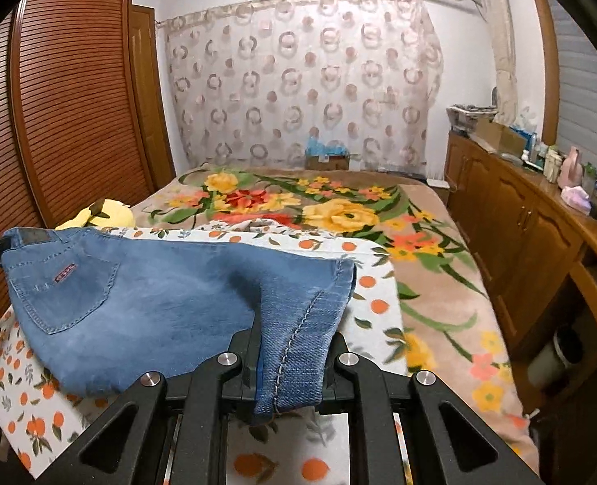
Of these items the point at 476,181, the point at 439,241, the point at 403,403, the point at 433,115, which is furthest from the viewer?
the point at 433,115

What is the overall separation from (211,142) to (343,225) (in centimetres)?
167.0

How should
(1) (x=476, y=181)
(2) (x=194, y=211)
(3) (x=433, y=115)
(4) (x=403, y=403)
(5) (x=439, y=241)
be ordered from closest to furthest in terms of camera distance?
(4) (x=403, y=403), (5) (x=439, y=241), (2) (x=194, y=211), (1) (x=476, y=181), (3) (x=433, y=115)

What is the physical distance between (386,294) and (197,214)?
36.42 inches

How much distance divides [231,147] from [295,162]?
56.6cm

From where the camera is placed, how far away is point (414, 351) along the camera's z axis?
451 mm

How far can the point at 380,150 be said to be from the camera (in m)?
1.890

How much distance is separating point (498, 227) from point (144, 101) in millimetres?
2064

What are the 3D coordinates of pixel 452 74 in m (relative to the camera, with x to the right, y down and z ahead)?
(1.206, -1.299, 1.437)

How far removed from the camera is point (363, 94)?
66.67 inches

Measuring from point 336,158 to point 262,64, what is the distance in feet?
3.073

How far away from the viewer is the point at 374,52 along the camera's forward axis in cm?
147.8

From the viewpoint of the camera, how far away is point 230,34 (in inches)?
59.07

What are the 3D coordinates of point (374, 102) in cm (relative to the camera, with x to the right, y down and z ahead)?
(57.7, -105.2, 170.3)

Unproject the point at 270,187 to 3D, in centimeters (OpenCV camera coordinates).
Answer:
(-13.7, -26.9, 126.1)

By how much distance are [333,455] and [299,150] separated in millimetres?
2071

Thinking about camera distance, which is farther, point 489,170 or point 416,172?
point 416,172

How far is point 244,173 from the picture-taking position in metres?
1.395

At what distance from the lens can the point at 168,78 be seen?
173.5 cm

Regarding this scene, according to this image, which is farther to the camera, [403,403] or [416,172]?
[416,172]

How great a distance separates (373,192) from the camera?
1210 mm

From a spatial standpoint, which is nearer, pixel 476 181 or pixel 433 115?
pixel 476 181

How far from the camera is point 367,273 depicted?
0.272m
